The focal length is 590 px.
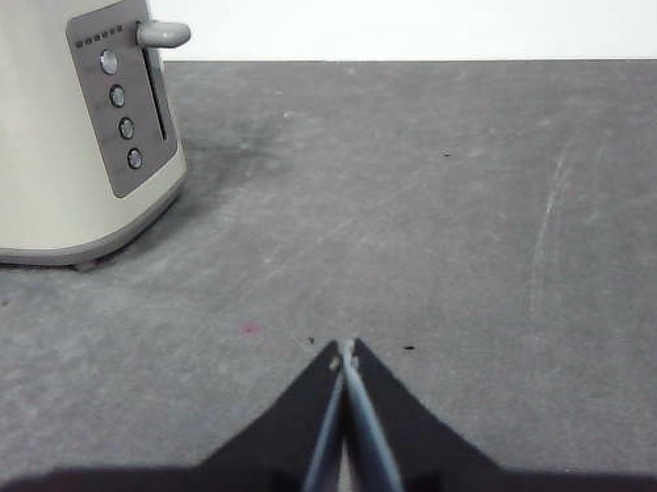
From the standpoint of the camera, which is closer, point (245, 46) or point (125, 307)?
point (125, 307)

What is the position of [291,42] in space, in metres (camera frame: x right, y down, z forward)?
(-0.048, -0.262, 0.762)

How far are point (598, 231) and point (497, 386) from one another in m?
0.161

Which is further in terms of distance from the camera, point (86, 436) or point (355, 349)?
point (86, 436)

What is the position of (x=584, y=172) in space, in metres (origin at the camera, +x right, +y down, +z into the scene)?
(0.200, -0.058, 0.458)

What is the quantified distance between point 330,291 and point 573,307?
13.8 centimetres

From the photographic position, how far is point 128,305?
360 mm

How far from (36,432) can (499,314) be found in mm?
240

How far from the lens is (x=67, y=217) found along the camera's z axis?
363mm

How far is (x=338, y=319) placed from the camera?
334 mm

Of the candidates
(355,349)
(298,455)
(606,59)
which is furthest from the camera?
(606,59)

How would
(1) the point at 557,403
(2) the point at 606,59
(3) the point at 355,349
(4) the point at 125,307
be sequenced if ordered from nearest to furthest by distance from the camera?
(3) the point at 355,349 < (1) the point at 557,403 < (4) the point at 125,307 < (2) the point at 606,59

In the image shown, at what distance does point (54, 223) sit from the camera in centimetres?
36.3

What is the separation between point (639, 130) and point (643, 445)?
35.4 cm

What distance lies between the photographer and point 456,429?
0.264 m

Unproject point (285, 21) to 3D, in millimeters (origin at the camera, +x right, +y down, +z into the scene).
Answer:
(-54, -284, 750)

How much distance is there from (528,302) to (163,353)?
204mm

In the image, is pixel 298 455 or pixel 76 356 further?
pixel 76 356

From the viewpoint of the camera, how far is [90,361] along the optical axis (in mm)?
322

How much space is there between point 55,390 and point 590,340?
273mm

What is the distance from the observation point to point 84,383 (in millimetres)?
307

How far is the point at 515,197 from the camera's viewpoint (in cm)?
43.5

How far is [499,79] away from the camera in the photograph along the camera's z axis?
26.07 inches
